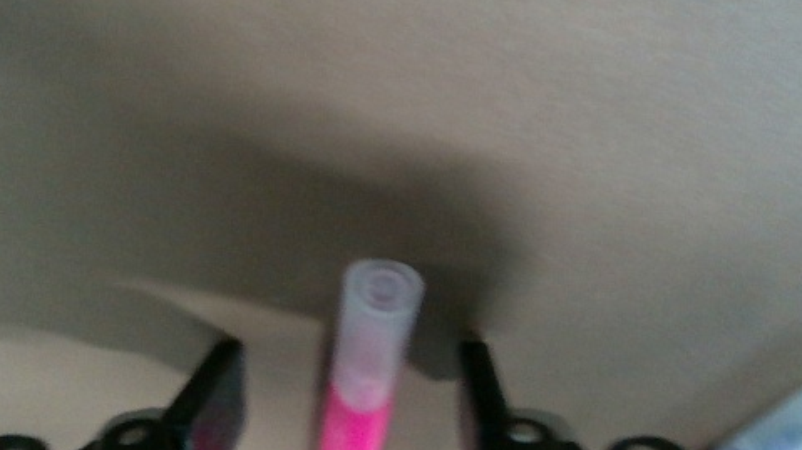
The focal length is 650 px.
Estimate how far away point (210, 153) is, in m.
0.115
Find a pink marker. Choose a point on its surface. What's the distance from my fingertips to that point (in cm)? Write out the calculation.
Where the fingertips would meet: pixel (350, 402), depth ≈ 16.4 cm
Pink marker: pixel (380, 288), depth ≈ 13.3 cm
Forward = object depth - fingertip depth = 13.3 - 16.4 = -3.1 cm
Right of the fingertips ≈ 0.8 cm
Down from the fingertips ≈ -3.5 cm
Total distance = √(forward² + right² + down²) = √((-3.1)² + 0.8² + (-3.5)²) = 4.7 cm
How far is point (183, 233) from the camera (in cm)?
12.7
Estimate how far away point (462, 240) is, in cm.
13.0
